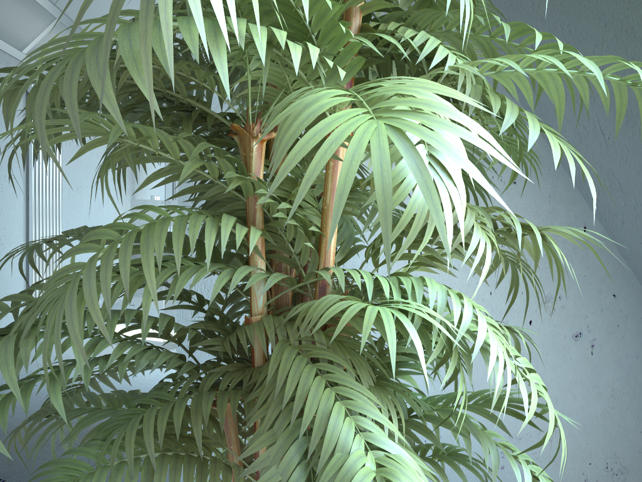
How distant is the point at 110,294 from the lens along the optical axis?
57 cm

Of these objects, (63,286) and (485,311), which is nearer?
(63,286)

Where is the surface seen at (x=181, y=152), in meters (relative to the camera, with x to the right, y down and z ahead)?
(-0.18, -0.12, 0.73)

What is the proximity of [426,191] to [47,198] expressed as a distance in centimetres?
180

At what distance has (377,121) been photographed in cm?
36

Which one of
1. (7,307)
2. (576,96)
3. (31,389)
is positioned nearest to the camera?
(31,389)

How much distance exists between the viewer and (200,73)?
27.1 inches

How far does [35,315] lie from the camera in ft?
2.02

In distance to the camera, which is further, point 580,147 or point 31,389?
point 580,147

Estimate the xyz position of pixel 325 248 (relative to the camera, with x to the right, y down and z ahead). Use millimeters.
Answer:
(6, 10, 751)

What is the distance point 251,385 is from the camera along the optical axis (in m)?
0.71

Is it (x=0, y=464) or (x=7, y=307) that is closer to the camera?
(x=7, y=307)

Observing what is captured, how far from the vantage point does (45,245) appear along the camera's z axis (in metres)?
1.84

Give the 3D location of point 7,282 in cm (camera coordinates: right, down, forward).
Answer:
(-103, 14, 183)

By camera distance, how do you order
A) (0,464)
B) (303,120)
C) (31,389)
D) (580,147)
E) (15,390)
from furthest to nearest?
(0,464) > (580,147) > (31,389) > (15,390) > (303,120)

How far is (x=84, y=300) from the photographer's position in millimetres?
634

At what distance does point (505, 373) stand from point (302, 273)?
1403 mm

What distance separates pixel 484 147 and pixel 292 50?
0.28m

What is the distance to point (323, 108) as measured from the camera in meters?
0.38

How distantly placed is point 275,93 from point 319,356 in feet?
1.17

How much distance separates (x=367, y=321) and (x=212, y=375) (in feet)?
1.02

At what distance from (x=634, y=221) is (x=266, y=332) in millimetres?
1431

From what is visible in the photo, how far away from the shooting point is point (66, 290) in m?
0.60
